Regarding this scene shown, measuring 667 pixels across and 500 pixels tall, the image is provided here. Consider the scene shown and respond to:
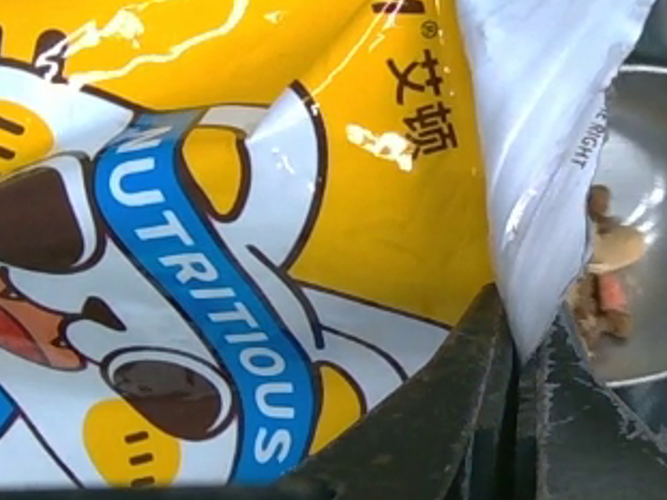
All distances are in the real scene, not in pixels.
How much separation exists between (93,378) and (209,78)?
0.055 m

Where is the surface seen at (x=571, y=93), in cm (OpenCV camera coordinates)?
(3.4, -2.2, 12.8)

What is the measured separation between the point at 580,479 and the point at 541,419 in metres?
0.016

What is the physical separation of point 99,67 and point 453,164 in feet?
0.198

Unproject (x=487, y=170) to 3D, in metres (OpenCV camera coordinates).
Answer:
(0.022, -0.011, 0.129)

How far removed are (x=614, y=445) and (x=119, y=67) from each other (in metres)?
0.108

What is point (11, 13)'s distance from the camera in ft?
0.534

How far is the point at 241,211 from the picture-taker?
14.9 centimetres

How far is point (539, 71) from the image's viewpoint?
130 mm

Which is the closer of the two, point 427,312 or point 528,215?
point 528,215

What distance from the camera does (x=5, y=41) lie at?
163 mm

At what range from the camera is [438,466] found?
82mm

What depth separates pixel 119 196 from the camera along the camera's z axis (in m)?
0.153

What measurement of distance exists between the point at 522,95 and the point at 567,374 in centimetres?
4.4

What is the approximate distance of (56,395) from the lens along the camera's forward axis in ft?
0.578

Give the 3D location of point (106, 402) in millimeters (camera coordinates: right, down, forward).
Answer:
(-37, 25, 175)

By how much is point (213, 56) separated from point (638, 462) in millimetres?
104

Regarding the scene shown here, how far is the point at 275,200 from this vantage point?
14.8 centimetres

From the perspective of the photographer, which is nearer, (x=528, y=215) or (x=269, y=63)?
(x=528, y=215)

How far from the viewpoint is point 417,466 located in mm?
82
